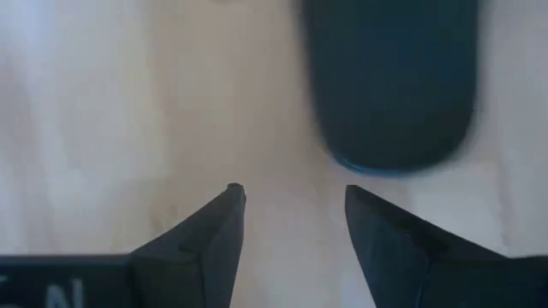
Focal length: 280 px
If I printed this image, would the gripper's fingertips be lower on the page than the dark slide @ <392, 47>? yes
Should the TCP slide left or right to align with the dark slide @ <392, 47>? right
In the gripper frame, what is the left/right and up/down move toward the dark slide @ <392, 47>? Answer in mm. right by 55 millimeters, then up by 57 millimeters
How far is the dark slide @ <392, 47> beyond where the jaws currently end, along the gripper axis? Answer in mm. around 68 millimeters
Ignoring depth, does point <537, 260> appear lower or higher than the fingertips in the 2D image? lower
